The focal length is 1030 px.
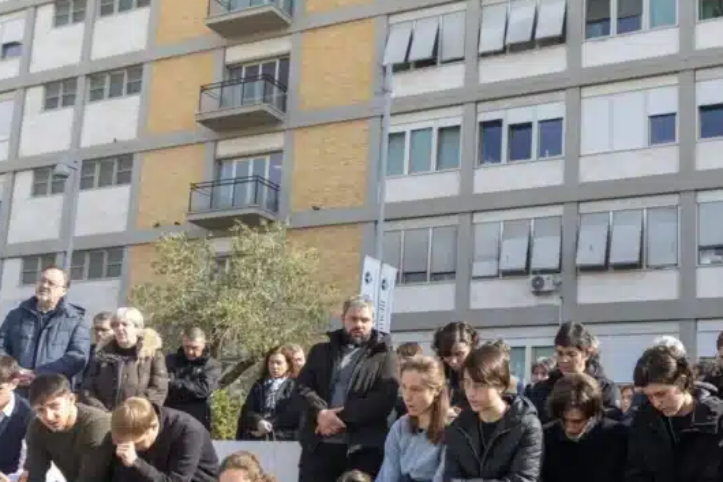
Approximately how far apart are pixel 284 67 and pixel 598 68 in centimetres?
1015

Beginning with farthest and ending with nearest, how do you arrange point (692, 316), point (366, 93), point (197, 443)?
point (366, 93)
point (692, 316)
point (197, 443)

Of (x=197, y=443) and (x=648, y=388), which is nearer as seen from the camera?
(x=648, y=388)

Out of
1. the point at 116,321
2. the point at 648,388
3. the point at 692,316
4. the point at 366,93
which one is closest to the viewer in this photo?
the point at 648,388

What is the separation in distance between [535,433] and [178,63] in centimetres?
2993

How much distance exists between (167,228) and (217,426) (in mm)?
15312

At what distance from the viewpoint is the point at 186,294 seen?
1100 inches

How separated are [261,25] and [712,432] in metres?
28.6

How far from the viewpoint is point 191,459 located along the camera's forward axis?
6.83 metres

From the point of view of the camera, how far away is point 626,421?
588 cm

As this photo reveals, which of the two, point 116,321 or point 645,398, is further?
point 116,321

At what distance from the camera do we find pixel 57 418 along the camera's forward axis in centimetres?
708

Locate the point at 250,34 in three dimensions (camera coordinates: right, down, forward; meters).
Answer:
(-3.31, -6.26, 32.78)

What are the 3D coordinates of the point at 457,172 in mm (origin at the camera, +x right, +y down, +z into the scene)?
(2641, -1859, 28245)

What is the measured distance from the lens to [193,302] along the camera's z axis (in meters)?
27.7

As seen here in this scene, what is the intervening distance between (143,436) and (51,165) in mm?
30959

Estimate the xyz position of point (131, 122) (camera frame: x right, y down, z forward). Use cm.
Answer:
(-722, -373, 3444)

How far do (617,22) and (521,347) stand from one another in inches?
345

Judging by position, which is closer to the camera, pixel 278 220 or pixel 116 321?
pixel 116 321

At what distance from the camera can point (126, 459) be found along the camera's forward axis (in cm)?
669

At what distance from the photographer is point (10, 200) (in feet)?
120

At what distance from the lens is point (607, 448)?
5.59 m

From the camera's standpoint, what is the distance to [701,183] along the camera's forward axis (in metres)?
24.4
